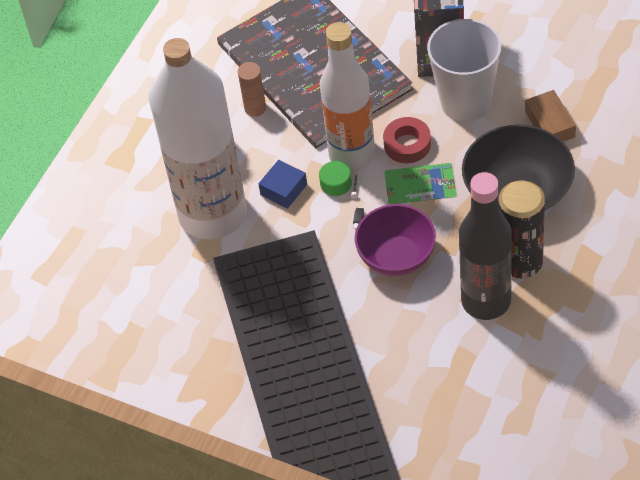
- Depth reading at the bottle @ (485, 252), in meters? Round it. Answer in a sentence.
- From where the picture was taken, the bottle @ (485, 252) is about 2.1m away.
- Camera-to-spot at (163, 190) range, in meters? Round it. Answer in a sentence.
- The spot at (163, 190) has a depth from the camera of 2.3m.
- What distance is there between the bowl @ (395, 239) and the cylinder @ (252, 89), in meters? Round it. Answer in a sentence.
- The real-world distance between the bowl @ (395, 239) and the cylinder @ (252, 89) is approximately 0.3m.
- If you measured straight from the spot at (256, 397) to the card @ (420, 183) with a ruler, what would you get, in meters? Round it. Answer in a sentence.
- The direct distance between the spot at (256, 397) and the card @ (420, 183) works out to 0.4m.
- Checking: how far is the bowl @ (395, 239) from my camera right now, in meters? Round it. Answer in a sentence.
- The distance from the camera to the bowl @ (395, 239) is 2.3m.
